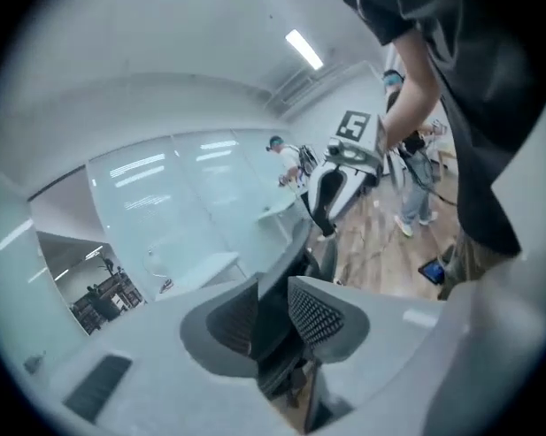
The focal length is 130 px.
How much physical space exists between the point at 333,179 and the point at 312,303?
21.5 cm

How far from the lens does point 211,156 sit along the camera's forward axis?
164.1 cm

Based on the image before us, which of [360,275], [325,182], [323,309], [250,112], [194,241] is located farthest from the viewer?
[250,112]

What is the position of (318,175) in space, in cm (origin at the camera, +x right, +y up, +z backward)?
(8.3, 7.8, -23.1)

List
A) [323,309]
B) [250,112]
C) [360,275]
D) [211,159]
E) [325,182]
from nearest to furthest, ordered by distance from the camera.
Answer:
[323,309] → [325,182] → [360,275] → [211,159] → [250,112]

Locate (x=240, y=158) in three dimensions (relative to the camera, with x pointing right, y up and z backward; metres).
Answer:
(-0.517, 0.936, -1.966)

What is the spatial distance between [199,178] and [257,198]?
89.6 cm

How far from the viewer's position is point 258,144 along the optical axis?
2299 mm

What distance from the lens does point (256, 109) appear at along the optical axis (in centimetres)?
239.4

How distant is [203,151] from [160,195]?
810 millimetres

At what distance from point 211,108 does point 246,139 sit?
786 millimetres

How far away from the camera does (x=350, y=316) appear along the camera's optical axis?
50 millimetres

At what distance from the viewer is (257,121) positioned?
237.2 centimetres

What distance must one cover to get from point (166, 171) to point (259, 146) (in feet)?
5.43

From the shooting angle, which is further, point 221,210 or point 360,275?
point 221,210

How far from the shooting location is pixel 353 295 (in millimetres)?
62

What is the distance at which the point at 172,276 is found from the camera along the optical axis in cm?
112.0

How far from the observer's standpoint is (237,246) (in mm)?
1706

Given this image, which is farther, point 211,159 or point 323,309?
point 211,159

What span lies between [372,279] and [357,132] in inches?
50.10

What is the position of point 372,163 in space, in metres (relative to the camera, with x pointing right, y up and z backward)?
(0.155, 0.085, -0.171)

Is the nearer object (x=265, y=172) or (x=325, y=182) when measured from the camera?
(x=325, y=182)

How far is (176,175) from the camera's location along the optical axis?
1307 millimetres
